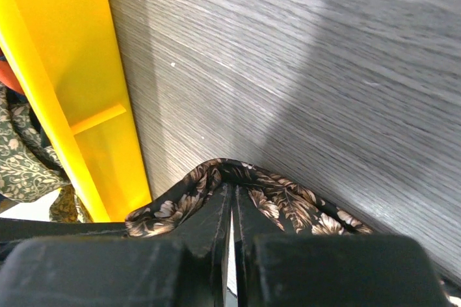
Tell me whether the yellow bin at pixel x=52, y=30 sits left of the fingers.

yes

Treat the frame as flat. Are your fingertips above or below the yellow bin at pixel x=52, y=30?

below

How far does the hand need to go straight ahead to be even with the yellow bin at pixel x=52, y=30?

60 mm

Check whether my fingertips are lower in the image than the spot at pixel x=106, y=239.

no

